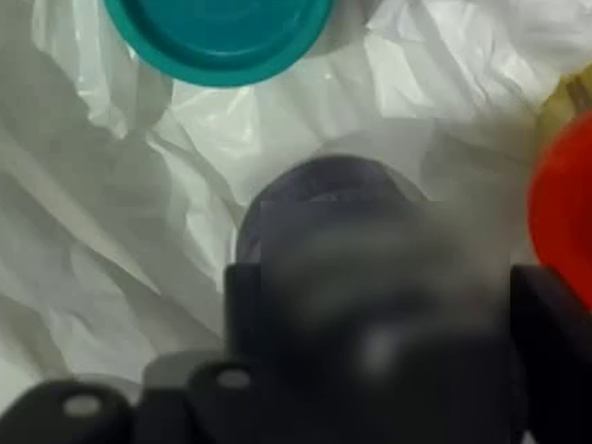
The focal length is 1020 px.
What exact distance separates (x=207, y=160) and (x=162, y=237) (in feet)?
0.081

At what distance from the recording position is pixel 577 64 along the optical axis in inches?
9.90

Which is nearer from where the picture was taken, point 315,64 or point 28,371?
point 28,371

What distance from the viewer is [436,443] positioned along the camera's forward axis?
15.5 cm

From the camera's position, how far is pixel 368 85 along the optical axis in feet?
0.863

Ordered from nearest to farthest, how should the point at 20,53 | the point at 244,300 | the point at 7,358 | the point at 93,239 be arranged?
the point at 244,300
the point at 7,358
the point at 20,53
the point at 93,239

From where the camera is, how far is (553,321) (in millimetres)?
151

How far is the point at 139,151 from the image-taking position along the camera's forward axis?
0.271 m

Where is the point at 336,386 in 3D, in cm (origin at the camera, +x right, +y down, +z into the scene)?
(0.6, 2.5, 15.8)

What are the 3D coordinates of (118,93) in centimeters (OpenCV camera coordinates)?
(-4.5, -3.2, 25.2)

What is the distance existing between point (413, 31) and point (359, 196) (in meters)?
0.072

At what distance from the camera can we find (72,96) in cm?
25.7

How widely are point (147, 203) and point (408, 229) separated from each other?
11.5cm

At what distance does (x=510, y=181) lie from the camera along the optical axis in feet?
0.872

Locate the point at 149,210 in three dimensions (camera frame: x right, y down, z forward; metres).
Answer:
(-0.041, -0.003, 0.279)

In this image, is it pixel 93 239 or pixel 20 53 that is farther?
pixel 93 239

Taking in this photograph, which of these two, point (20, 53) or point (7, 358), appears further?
point (20, 53)

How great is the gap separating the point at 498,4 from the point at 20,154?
126 millimetres

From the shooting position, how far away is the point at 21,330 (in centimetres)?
21.9

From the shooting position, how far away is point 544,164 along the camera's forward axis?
0.216m

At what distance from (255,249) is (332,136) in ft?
0.243

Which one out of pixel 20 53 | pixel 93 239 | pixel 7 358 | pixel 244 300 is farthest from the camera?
pixel 93 239

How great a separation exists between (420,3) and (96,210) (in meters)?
0.102
